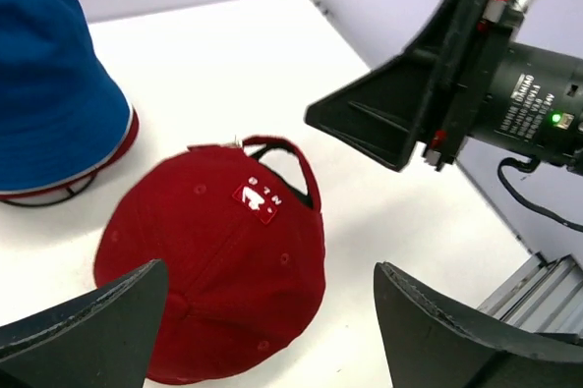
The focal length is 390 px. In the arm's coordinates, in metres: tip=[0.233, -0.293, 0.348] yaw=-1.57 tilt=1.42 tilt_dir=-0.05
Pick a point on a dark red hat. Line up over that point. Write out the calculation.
Dark red hat: at (238, 236)
Spot straight below the gripper: (221, 341)
Gap right in the picture ≈ -0.001 m
Gap up in the picture ≈ 0.054 m
Picture right, in the arm's axes = (cos(yaw), sin(yaw)) = (cos(-1.57), sin(-1.57)) = (0.001, -1.000)
Picture up, in the arm's axes = (-sin(yaw), cos(yaw)) = (1.000, 0.001)
Move = gap right × picture right + gap up × picture up = -0.001 × (0.001, -1.000) + 0.054 × (1.000, 0.001) = (0.054, 0.001) m
New position = tip + move = (0.233, -0.293) + (0.054, 0.001) = (0.287, -0.292) m
Length of the move = √(0.054² + 0.001²) = 0.054 m
Lined up before moving (within 0.02 m)? 0.054 ≥ 0.02, so no
